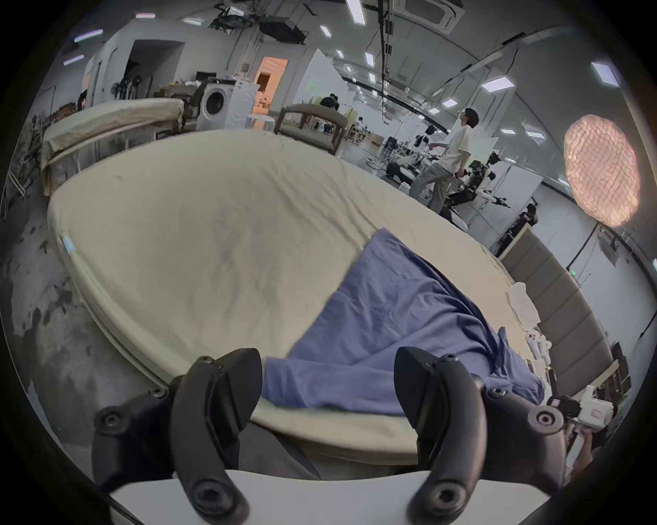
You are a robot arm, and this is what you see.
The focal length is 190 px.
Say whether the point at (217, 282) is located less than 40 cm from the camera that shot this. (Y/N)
Y
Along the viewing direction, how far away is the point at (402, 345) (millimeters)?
Approximately 254 mm.
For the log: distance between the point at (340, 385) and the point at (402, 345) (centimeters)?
That's roughly 11.7 cm.
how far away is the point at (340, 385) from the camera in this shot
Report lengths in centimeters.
About 18.8 cm.
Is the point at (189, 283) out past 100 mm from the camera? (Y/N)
Y
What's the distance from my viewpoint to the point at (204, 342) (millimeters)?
163 mm.
